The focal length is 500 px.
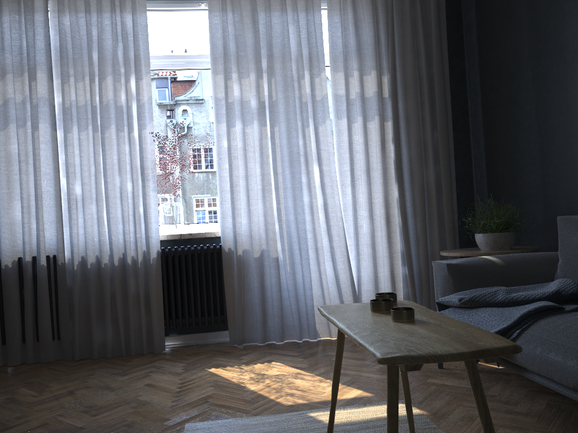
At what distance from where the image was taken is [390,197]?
3.76 meters

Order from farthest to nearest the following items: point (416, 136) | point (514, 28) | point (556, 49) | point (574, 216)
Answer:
1. point (416, 136)
2. point (514, 28)
3. point (556, 49)
4. point (574, 216)

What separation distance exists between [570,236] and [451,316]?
716 mm

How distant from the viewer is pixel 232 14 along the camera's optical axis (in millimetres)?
3676

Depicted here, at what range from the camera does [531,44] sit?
3.23 m

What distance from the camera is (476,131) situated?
400 cm

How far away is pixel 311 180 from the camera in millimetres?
3648

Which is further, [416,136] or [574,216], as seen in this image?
[416,136]

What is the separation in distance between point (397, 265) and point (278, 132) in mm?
1330

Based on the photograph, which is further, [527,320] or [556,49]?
[556,49]

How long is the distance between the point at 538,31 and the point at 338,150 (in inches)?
59.0

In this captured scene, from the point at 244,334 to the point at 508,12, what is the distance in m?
2.93

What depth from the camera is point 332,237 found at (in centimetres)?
366

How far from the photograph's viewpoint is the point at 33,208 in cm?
352

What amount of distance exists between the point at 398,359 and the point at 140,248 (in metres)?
2.81

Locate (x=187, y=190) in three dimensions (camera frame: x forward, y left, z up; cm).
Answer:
(399, 81, 27)

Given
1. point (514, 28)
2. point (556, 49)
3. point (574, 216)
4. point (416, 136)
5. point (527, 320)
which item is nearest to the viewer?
point (527, 320)

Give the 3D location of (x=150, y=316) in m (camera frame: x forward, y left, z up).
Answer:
(3.58, 0.99, -0.66)

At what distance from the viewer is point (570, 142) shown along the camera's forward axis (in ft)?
9.64

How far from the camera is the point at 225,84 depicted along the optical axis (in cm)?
361

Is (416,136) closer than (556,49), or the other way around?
(556,49)

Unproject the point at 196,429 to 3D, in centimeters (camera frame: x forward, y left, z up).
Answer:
(210, 39, -86)

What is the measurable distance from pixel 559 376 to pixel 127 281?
2.73 metres
